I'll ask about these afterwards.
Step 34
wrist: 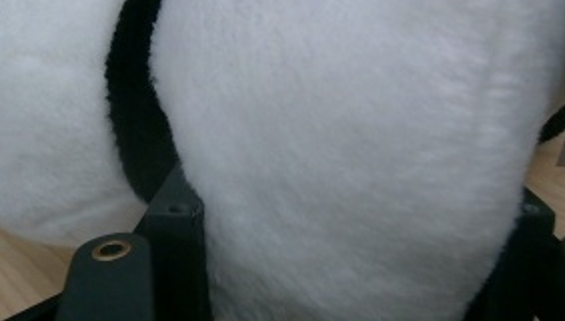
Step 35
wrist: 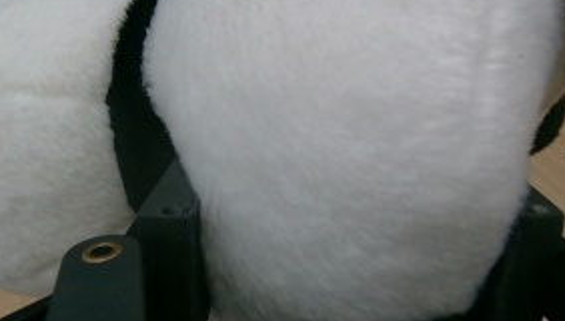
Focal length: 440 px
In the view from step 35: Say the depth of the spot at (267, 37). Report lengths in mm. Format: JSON {"answer_mm": 67}
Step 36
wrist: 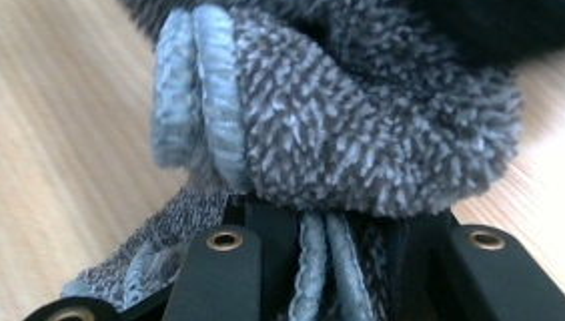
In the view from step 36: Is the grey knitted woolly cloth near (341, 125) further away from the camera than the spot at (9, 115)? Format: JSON {"answer": false}
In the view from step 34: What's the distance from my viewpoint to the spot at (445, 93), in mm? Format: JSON {"answer_mm": 61}
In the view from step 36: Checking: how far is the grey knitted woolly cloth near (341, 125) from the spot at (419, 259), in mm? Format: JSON {"answer_mm": 28}
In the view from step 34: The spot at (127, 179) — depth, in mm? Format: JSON {"answer_mm": 100}
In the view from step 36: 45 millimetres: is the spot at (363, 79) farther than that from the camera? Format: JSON {"answer": true}
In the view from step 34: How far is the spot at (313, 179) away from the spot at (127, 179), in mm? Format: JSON {"answer_mm": 51}
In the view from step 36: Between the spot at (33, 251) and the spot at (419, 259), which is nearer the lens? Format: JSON {"answer": "spot at (419, 259)"}
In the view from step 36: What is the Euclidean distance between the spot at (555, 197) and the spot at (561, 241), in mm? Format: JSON {"answer_mm": 19}
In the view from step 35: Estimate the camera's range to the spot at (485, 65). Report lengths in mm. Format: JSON {"answer_mm": 61}
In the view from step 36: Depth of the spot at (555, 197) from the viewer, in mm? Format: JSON {"answer_mm": 176}
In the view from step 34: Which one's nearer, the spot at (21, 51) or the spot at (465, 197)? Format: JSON {"answer": "spot at (465, 197)"}
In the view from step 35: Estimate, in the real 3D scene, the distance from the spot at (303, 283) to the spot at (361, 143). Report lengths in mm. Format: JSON {"answer_mm": 27}
